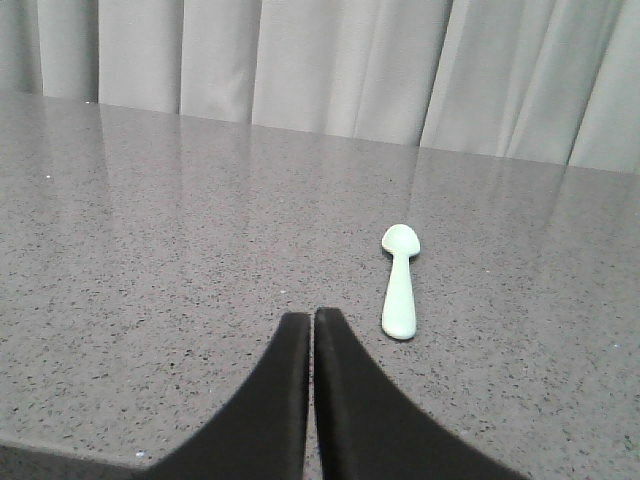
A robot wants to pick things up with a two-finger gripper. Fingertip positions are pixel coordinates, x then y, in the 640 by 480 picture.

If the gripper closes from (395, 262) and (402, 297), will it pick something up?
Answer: No

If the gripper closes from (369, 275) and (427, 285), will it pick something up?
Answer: Yes

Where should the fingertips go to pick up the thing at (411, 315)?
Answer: [[375, 274], [421, 282]]

